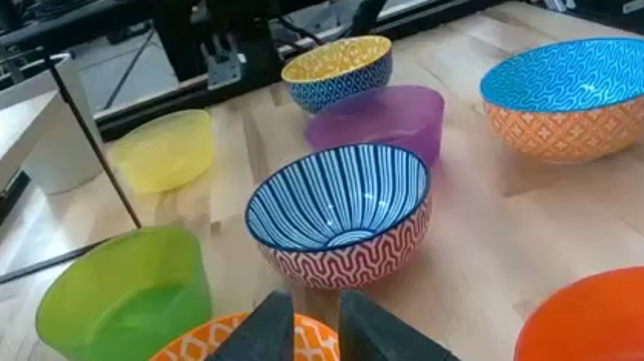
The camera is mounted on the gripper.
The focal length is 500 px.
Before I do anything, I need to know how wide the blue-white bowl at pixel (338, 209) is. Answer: 118 mm
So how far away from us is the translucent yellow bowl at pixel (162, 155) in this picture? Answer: 618 mm
